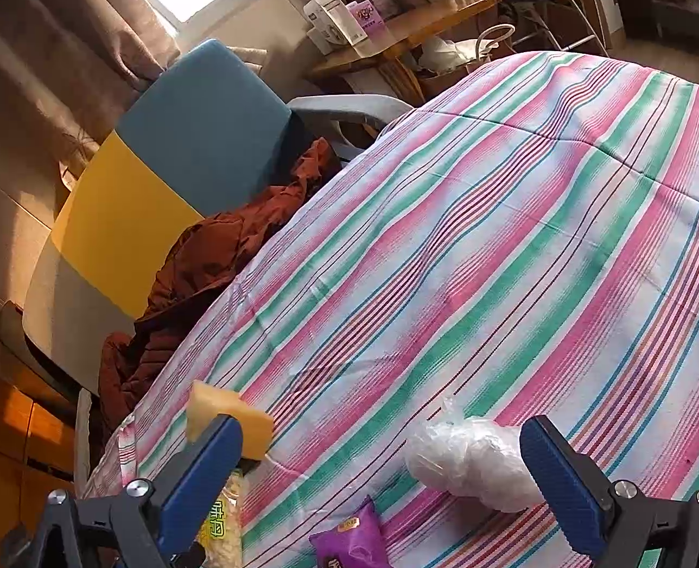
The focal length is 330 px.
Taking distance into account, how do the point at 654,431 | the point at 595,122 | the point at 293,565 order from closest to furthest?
the point at 654,431
the point at 293,565
the point at 595,122

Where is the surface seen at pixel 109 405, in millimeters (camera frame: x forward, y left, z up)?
(527, 505, -230)

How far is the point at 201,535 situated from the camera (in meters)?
0.20

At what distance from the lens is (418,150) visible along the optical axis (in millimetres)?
352

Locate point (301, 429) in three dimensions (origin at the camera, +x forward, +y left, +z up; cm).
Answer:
(23.6, 3.8, -10.9)

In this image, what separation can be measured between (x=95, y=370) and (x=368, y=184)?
1.08 m

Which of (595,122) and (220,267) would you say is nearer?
(595,122)

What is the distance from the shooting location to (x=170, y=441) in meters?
0.33

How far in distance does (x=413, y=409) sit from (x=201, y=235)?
462mm

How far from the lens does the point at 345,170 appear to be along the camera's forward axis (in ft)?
1.39

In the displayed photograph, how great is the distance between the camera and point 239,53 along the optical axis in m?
0.85

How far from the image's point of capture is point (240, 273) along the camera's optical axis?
0.43 meters

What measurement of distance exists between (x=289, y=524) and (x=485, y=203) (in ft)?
0.96

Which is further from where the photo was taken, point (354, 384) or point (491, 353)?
point (354, 384)

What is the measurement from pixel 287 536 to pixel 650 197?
368 mm

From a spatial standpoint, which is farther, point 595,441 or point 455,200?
point 455,200

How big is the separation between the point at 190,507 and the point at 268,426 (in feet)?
0.63

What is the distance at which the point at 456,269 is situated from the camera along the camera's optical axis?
0.23m

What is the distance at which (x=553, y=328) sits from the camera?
0.558ft

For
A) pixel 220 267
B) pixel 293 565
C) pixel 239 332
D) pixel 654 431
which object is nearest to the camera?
pixel 654 431

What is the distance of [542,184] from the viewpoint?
0.760ft

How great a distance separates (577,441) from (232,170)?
0.91 meters

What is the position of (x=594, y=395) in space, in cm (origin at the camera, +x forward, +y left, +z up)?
(13.4, -12.9, -5.6)
